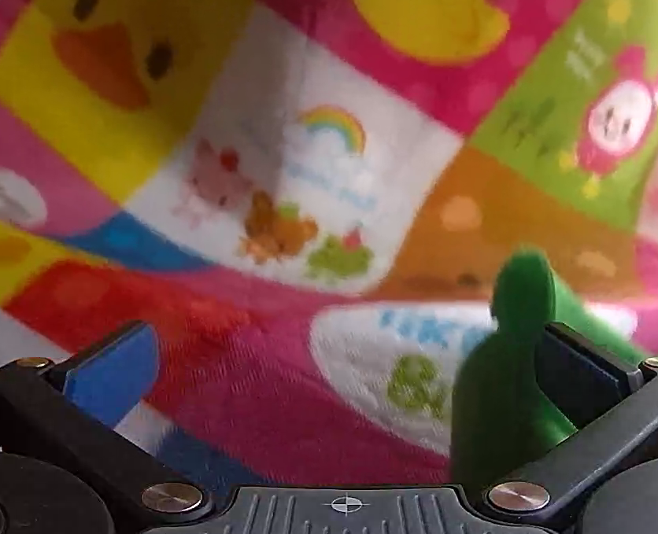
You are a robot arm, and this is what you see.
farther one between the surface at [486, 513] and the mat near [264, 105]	The mat near [264, 105].
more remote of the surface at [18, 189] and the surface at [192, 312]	The surface at [18, 189].
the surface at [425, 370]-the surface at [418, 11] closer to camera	The surface at [425, 370].
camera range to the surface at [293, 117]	0.399 m.
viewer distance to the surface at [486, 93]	0.407 m.
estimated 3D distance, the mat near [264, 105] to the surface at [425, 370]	0.245 m.
